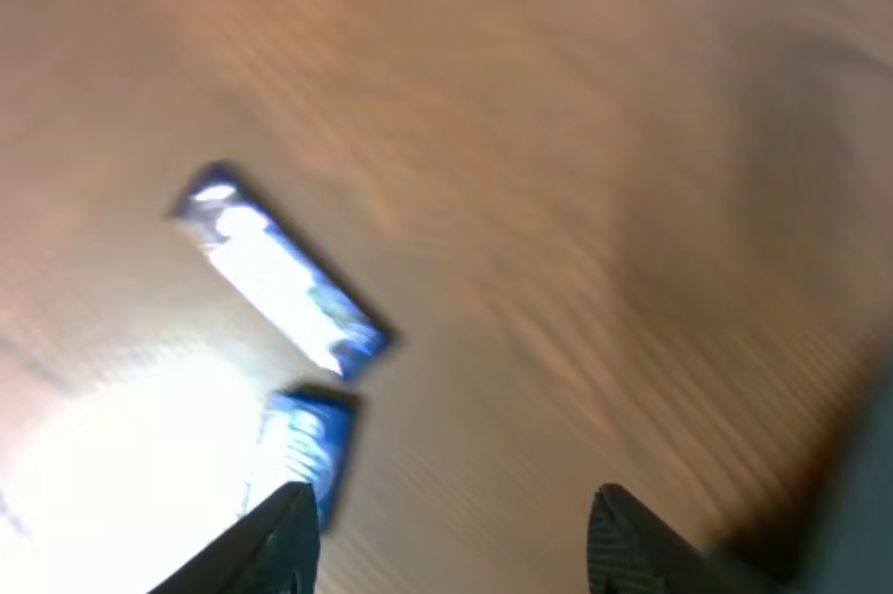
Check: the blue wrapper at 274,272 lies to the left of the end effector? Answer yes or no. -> Yes.
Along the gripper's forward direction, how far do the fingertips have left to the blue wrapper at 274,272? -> 222mm.
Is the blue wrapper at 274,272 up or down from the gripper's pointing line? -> Down.
